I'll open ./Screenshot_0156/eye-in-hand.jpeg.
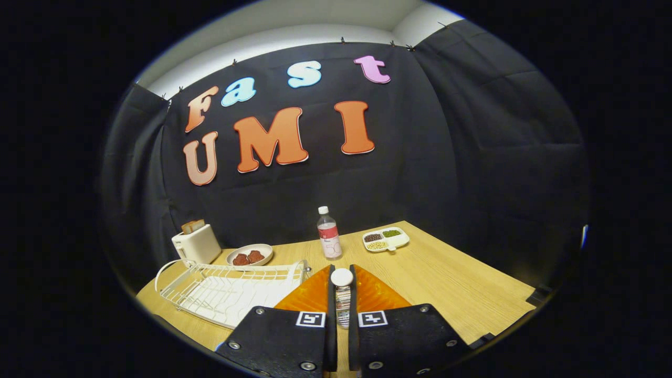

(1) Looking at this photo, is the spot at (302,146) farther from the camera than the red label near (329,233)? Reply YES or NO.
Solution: YES.
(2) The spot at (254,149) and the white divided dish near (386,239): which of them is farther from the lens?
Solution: spot at (254,149)
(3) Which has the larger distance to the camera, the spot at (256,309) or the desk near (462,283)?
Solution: desk near (462,283)
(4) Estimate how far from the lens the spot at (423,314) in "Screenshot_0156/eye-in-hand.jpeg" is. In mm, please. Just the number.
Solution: 58
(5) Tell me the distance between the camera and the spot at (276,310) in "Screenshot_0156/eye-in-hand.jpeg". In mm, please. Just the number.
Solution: 68
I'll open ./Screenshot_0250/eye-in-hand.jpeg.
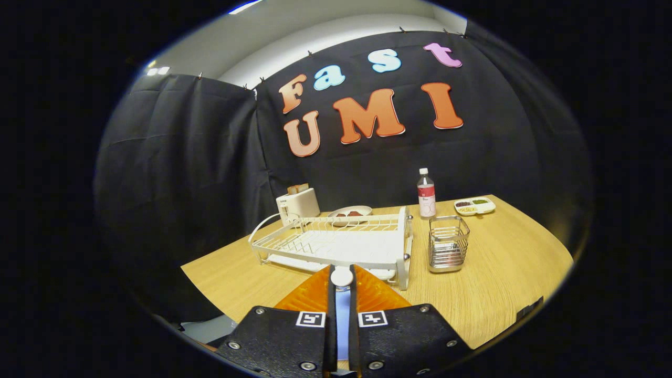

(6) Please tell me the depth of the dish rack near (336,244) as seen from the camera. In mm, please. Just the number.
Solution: 475
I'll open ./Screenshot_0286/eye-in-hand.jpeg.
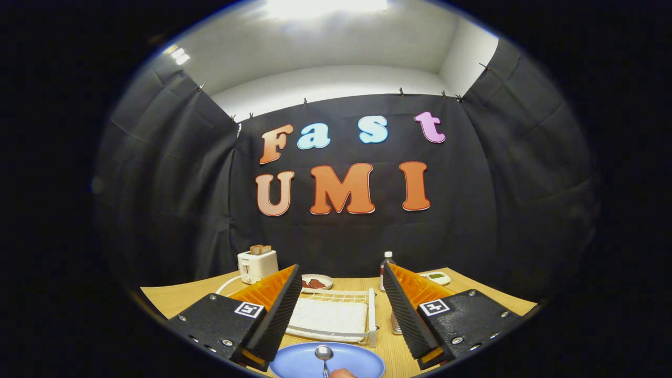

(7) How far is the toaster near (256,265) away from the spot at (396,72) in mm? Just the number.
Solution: 2250
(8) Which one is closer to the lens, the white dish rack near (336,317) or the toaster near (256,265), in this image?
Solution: white dish rack
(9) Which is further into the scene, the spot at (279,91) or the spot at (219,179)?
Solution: spot at (279,91)
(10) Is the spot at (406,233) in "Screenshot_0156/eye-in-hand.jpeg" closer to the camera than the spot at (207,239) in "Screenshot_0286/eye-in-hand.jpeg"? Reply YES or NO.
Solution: YES.
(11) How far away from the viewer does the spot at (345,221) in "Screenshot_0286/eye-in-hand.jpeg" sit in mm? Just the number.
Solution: 843
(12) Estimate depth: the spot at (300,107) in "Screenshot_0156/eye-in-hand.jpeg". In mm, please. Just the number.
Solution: 667
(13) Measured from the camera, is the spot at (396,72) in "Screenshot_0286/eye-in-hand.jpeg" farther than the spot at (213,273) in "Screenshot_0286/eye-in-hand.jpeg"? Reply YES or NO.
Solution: YES.
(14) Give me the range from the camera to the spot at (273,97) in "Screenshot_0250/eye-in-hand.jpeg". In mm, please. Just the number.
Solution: 984
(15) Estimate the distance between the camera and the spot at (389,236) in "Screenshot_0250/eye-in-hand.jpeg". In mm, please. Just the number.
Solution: 439
